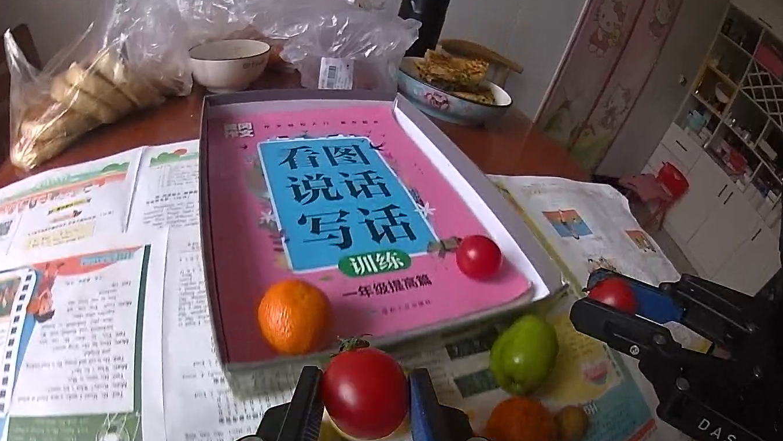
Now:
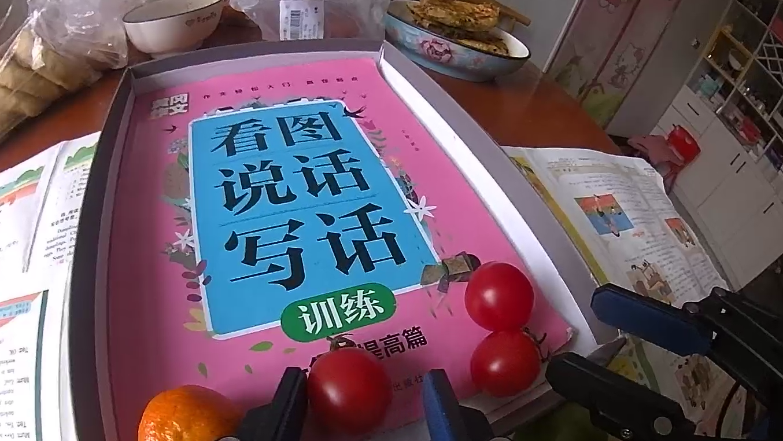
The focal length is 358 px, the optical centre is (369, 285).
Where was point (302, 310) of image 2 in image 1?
[352, 260]
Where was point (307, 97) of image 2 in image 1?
[343, 133]
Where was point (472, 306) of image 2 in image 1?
[460, 261]
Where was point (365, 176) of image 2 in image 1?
[387, 188]
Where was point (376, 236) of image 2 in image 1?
[397, 223]
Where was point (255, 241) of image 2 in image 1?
[318, 220]
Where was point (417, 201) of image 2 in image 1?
[423, 205]
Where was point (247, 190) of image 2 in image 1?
[309, 190]
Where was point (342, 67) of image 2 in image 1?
[366, 112]
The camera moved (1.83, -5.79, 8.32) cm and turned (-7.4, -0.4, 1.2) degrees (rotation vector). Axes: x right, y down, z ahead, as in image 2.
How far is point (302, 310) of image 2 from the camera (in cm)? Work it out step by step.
Match in image 1: (352, 260)
Lens distortion: small
Corrected for the turn = (352, 260) rotated by (7.4, 0.4, -1.2) degrees = (353, 213)
Parallax in y = 213 - 310 = -97 px
Pixels from centre = 213 - 285 = -72 px
Depth = (focal length · move down - pixels from centre · move ahead) / parallax = (358 · (-5.79) - (-72) · 8.32) / (-97) = (-2072.82 - (-599.04)) / (-97) = -1473.78 / (-97) = 15.2 cm
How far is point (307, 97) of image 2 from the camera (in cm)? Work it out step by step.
Match in image 1: (343, 133)
Lens distortion: too large to triangulate
Estimated depth ≈ 24.4 cm
